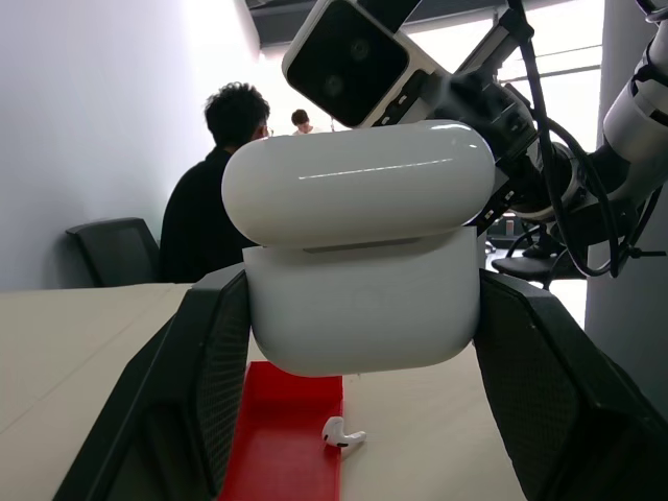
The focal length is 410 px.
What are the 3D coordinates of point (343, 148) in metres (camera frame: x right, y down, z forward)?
(0.002, -0.020, 0.079)

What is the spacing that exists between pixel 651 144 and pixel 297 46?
0.816 feet

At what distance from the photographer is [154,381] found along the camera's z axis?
61 millimetres

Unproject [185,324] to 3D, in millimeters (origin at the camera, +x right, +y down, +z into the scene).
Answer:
(-24, 12, 68)

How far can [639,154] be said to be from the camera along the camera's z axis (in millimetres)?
277

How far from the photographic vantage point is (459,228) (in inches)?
3.43

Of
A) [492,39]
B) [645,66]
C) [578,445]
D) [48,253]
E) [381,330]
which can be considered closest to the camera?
[578,445]

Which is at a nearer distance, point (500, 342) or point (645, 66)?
point (500, 342)

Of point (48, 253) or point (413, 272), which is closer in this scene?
point (413, 272)

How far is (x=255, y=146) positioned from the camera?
3.20 inches

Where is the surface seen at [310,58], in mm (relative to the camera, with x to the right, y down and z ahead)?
(-10, -80, 168)

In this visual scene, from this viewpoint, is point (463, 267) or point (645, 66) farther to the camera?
point (645, 66)

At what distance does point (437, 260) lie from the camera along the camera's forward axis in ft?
0.283

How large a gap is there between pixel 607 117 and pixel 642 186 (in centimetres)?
5.5

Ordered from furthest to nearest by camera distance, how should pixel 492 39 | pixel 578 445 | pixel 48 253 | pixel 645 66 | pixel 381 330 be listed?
pixel 48 253, pixel 645 66, pixel 492 39, pixel 381 330, pixel 578 445

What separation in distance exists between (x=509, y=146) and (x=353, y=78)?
7.7 cm

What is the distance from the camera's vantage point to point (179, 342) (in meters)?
0.065

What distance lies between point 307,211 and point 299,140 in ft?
0.048

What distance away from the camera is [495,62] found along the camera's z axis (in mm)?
174

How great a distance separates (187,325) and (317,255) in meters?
0.031

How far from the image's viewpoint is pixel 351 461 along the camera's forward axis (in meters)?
0.266

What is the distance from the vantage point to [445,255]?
3.40 inches

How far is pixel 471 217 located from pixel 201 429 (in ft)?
0.204
